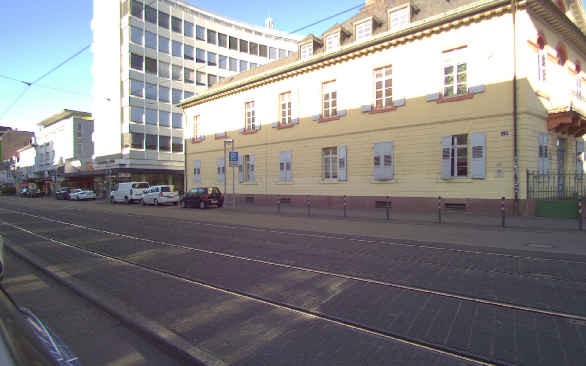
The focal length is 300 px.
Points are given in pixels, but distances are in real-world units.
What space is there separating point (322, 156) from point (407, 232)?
33.3 ft

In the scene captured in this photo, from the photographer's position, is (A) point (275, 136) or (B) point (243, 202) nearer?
(A) point (275, 136)

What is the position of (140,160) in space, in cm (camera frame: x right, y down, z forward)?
(-1857, -259, 3825)

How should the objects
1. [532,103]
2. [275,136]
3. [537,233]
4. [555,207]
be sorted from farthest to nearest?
[275,136] → [532,103] → [555,207] → [537,233]

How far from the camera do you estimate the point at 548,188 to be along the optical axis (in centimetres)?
1226

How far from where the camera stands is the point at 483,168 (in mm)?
13576

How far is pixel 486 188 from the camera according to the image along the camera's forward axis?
13560mm

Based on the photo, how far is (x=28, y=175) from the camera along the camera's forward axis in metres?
69.6

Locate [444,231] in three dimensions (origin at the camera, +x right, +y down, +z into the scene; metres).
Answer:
(4.85, 1.51, 9.46)

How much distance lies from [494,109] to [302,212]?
10077 mm

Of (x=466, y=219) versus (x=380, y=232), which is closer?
(x=380, y=232)

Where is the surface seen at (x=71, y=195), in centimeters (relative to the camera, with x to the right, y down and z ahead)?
(-2676, 160, 3757)

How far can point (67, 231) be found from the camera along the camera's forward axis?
9920mm

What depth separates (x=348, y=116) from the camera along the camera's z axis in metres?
17.9

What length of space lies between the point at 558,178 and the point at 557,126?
2440 millimetres

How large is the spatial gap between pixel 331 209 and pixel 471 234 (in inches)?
376

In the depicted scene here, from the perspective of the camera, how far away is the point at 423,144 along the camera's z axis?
15.2 m

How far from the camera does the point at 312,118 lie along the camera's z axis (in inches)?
767

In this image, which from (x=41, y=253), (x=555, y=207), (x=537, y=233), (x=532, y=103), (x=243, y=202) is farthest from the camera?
(x=243, y=202)

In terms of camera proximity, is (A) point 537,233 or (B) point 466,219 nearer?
(A) point 537,233

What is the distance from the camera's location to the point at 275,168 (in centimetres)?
2153

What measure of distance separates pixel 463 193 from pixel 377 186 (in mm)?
4161

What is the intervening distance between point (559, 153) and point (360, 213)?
10048 mm
